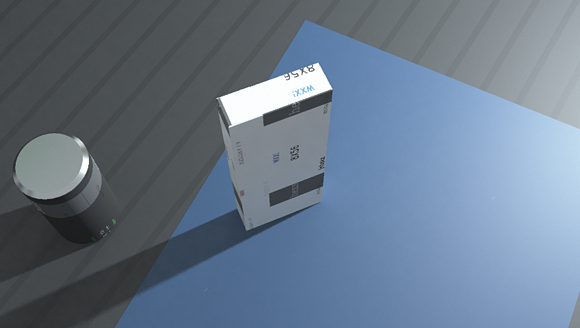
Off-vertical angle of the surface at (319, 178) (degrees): 0
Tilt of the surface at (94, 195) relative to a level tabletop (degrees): 90
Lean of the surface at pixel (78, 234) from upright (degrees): 0
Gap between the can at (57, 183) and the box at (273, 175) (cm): 12.1
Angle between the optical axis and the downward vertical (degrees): 26
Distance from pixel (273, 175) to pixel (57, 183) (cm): 18.6
